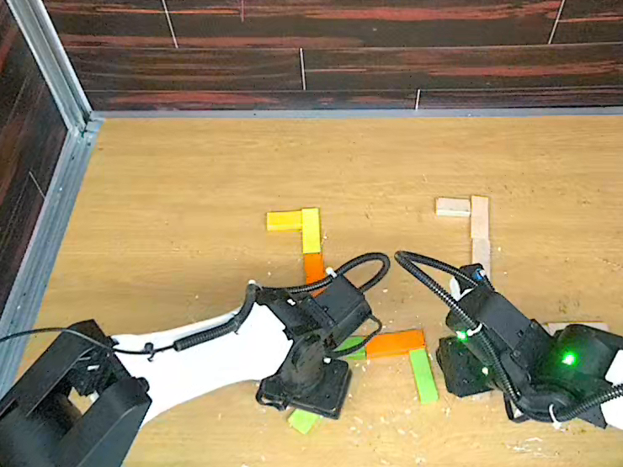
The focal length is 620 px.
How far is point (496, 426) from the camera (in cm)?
84.9
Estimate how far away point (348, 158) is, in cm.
114.8
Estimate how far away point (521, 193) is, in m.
1.09
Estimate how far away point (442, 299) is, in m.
0.60
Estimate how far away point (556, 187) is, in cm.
110.4
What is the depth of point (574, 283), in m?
1.00
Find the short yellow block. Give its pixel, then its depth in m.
(279, 222), 1.035 m
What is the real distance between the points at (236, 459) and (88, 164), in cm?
62.2
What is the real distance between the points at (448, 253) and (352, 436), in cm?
33.6
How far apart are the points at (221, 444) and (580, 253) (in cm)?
63.1
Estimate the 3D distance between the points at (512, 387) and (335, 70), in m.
0.71
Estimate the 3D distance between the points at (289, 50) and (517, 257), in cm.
54.0
